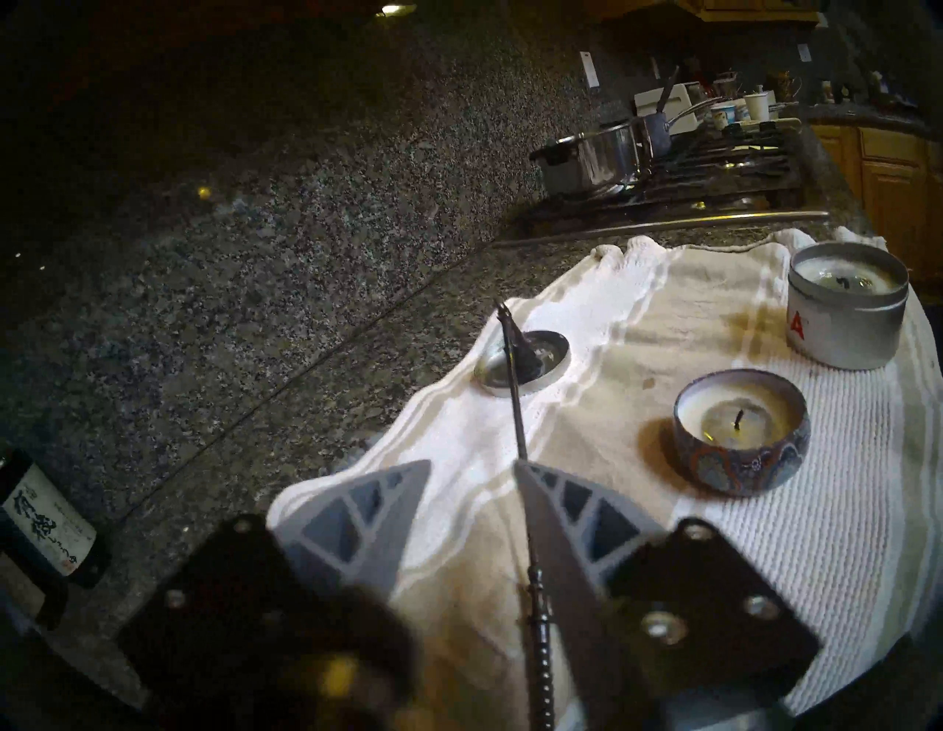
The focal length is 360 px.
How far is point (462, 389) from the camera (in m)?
0.307
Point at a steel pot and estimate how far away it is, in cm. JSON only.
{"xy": [584, 163], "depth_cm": 55.7}
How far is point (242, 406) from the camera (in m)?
0.440
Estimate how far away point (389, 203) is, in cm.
56.0
